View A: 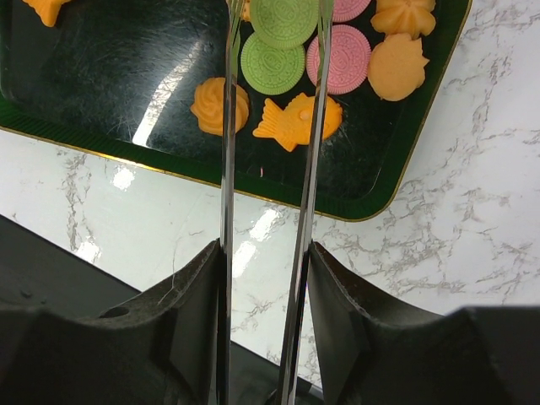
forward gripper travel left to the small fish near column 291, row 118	0.114 m
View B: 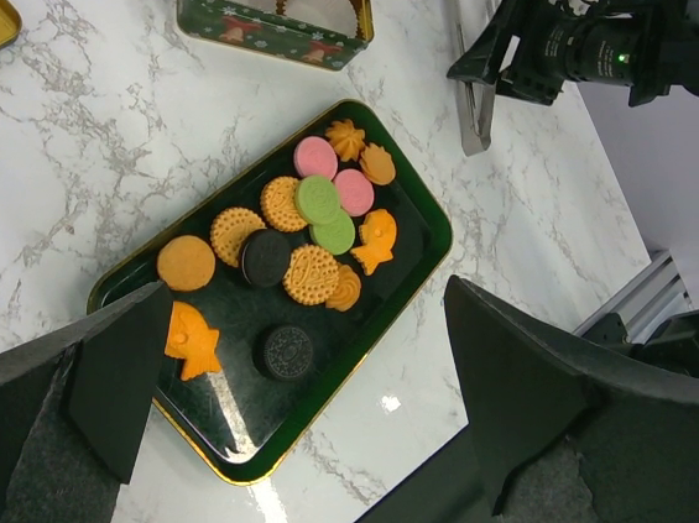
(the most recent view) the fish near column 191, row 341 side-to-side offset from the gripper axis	left: 0.082 m
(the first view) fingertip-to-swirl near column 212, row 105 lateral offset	left: 0.036 m
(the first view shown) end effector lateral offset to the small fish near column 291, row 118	right: 0.019 m
